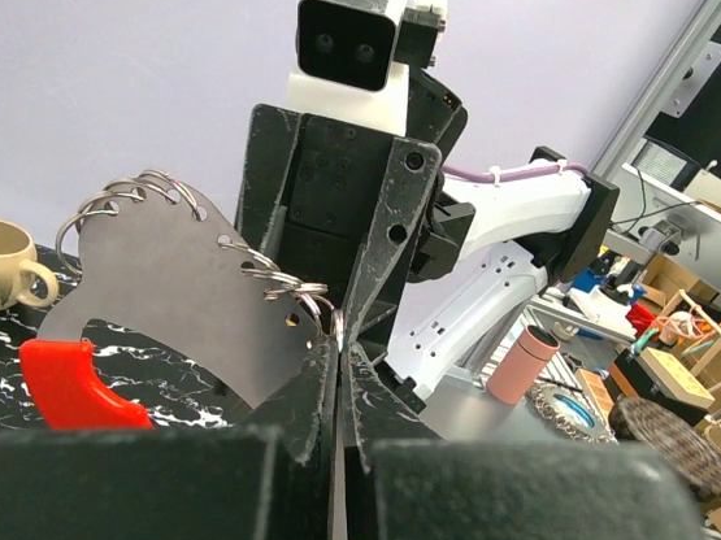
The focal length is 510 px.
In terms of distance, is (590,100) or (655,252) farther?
(655,252)

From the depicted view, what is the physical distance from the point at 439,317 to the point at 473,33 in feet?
1.367

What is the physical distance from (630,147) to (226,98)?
0.617 meters

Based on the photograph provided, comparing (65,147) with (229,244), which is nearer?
(229,244)

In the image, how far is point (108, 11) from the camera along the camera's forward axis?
65.2 cm

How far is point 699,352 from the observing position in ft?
10.864

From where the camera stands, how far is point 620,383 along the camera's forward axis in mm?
2566

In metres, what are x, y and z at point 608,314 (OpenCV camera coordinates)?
(0.699, 0.127, 1.434)

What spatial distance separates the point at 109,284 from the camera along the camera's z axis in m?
0.139

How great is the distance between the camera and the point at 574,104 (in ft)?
2.529

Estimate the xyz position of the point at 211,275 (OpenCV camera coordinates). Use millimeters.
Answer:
(-42, 2, 141)

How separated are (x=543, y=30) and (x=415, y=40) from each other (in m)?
0.599

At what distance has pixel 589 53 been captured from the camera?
73.8 cm

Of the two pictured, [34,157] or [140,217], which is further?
[34,157]

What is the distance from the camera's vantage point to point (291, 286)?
0.491 ft

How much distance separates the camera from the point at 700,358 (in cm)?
321.3

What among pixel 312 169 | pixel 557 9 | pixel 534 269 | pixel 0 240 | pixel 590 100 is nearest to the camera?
pixel 312 169

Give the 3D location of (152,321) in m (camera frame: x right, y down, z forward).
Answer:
(-0.059, 0.015, 0.142)

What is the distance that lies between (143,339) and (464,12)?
614 millimetres

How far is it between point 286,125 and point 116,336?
52.8cm

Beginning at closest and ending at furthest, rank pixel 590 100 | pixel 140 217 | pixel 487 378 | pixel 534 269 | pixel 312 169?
1. pixel 140 217
2. pixel 312 169
3. pixel 534 269
4. pixel 590 100
5. pixel 487 378

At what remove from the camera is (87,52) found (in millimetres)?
672

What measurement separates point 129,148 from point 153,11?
0.189 metres
